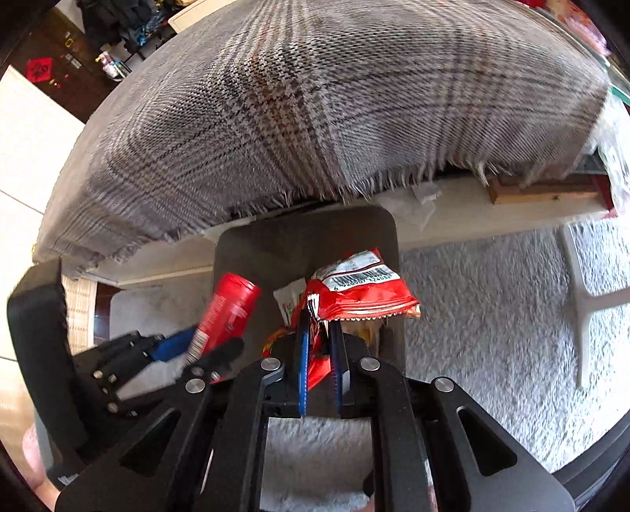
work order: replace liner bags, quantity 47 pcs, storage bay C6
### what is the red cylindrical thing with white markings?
a red can

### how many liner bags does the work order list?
47 pcs

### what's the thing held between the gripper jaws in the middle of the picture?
a red snack packet

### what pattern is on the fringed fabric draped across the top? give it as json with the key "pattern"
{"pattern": "plaid"}

### Depth estimate for the grey plaid cloth at (323, 118), please. Use cm. A rough figure will do.
12

